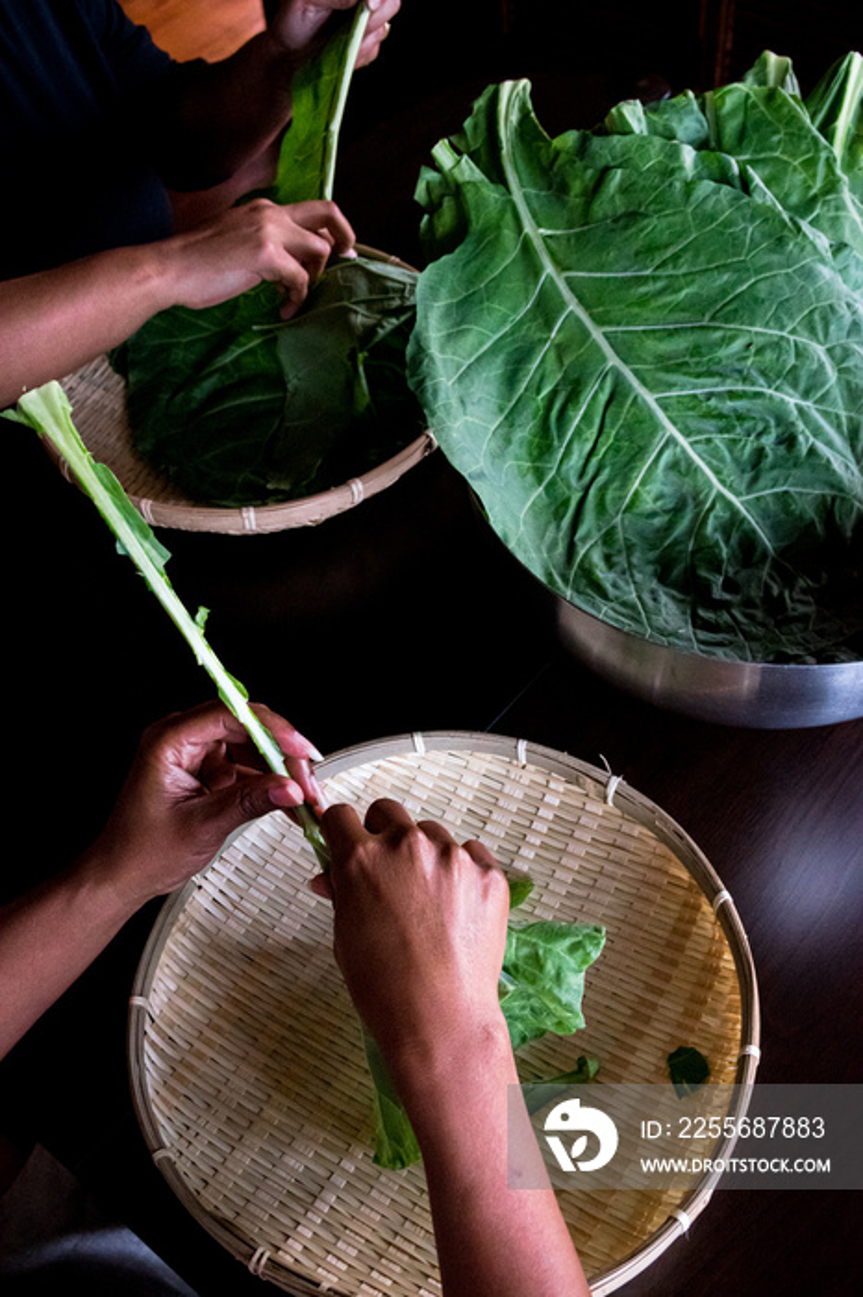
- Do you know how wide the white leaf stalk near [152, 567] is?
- Approximately 1.7 cm
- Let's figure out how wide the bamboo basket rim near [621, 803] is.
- Approximately 34.3 cm
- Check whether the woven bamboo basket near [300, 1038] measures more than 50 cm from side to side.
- No
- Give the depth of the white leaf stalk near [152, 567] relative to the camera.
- Approximately 90.9 cm
